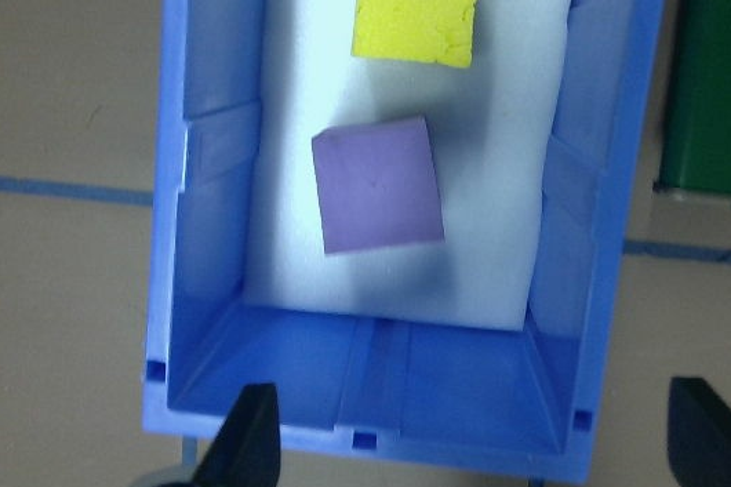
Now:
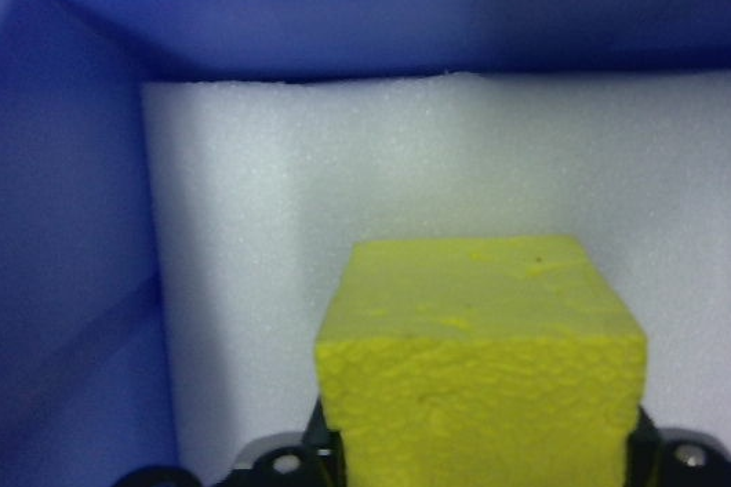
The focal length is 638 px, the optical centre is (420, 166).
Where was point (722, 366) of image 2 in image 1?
[539, 39]
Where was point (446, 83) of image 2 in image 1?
out of view
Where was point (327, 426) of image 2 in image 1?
on the gripper
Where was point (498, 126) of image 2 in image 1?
out of view
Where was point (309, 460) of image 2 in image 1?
on the gripper
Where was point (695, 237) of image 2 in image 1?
out of view
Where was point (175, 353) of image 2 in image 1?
out of view
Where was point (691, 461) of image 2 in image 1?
on the gripper
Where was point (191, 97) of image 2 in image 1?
out of view
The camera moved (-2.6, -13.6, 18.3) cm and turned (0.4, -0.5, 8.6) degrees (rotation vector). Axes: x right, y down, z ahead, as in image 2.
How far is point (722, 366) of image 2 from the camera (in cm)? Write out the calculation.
Same point in image 1: (539, 39)
Lens distortion: small
Without the rotation = (539, 39) rotated by (-0.4, 0.5, -8.6) degrees = (525, 27)
Disparity in y = 27 - 366 = -339 px
Pixels from centre = 27 - 166 = -139 px
Depth = (focal length * move down - pixels from centre * move ahead) / disparity = (638 * (-13.6) - (-139) * 18.3) / (-339) = (-8676.8 - (-2543.7)) / (-339) = -6133.1 / (-339) = 18.1 cm
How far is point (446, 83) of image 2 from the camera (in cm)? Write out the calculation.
Same point in image 1: out of view, so can't triangulate
Estimated depth ≈ 16.9 cm
